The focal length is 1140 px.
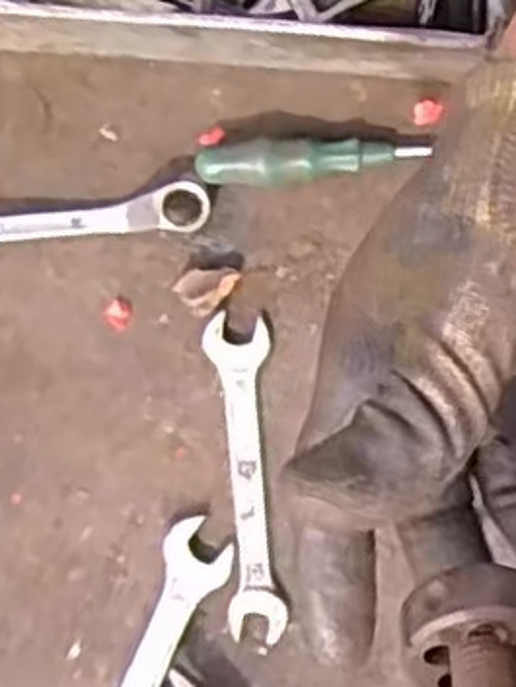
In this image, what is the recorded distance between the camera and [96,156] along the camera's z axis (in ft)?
1.94

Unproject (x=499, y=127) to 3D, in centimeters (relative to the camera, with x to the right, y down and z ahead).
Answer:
(5.8, -5.1, 26.4)

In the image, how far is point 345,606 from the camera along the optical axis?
31.5 cm

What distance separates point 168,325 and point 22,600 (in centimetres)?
14.5

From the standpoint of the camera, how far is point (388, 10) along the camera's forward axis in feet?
1.73

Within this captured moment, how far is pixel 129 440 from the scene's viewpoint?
58.1 centimetres

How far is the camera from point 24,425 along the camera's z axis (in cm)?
58.7

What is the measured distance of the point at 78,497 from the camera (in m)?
0.58

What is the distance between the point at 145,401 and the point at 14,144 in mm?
151

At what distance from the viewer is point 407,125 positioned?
0.56 m

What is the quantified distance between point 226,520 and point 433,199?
0.33 m

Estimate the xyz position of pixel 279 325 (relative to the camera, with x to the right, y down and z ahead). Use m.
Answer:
(0.011, -0.009, 0.572)

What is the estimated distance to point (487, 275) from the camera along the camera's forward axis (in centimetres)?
25.2

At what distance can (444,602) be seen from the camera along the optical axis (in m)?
0.27

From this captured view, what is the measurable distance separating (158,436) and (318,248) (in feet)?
0.40

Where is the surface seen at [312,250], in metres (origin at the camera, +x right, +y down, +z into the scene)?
(0.027, -0.047, 0.568)

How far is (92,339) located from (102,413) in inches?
1.44
